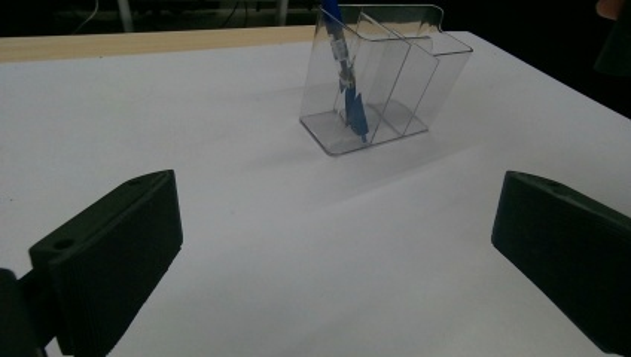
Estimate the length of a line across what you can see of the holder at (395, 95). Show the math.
Physical size ≈ 13.1 cm
Edge pixels: (307, 76), (453, 83)
Apparent size = sqrt((453 - 307)^2 + (83 - 76)^2) = 146 px
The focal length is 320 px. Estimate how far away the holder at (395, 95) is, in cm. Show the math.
Distance from the camera = focal length * physical size / apparent size = 320 * 13.1 / 146 = 28.7 cm
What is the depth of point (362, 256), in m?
0.212
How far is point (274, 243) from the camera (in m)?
0.207
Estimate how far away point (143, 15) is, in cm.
174.7
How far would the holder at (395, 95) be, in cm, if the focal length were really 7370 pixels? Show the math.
Distance from the camera = focal length * physical size / apparent size = 7370 * 13.1 / 146 = 661.3 cm
